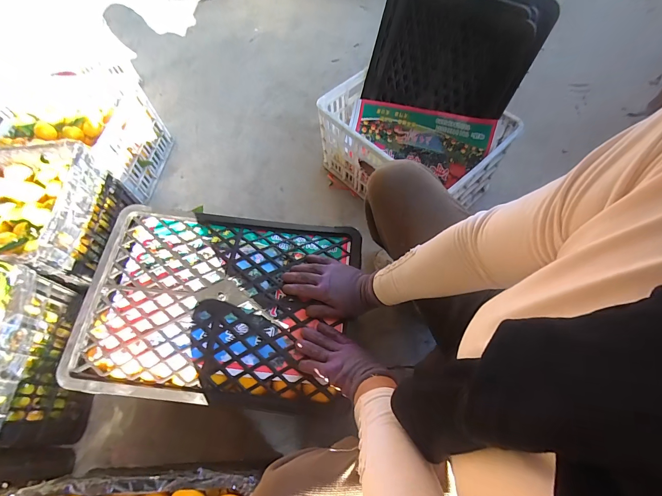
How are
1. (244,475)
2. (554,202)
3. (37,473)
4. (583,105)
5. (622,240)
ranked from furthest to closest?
(583,105)
(37,473)
(244,475)
(554,202)
(622,240)

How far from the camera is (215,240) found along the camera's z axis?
0.65 meters

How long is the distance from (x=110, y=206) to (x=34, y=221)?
17.8cm

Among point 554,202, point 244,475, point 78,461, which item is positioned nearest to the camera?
point 554,202

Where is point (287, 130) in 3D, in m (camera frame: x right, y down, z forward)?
(-0.164, -0.446, 1.213)

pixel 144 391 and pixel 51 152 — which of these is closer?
pixel 144 391

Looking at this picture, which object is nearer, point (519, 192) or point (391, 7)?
point (391, 7)

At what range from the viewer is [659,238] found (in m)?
0.17

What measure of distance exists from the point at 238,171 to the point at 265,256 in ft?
2.05

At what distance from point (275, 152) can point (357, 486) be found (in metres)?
1.08

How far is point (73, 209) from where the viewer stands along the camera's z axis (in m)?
0.79

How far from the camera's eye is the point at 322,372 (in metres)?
0.49

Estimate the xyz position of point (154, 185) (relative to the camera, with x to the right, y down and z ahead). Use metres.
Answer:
(-0.633, -0.224, 1.151)

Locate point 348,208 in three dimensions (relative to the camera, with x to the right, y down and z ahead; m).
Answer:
(0.056, -0.127, 1.032)

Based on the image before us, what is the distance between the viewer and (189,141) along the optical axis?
1.26 meters

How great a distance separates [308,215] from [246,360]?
58.0 cm

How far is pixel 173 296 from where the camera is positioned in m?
0.59

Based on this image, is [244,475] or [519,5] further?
[519,5]

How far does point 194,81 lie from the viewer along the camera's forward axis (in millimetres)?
1489

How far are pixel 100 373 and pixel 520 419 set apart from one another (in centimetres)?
64.1

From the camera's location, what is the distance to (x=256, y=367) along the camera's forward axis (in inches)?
21.24

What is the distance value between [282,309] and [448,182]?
0.63 metres

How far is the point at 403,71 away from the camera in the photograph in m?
0.89
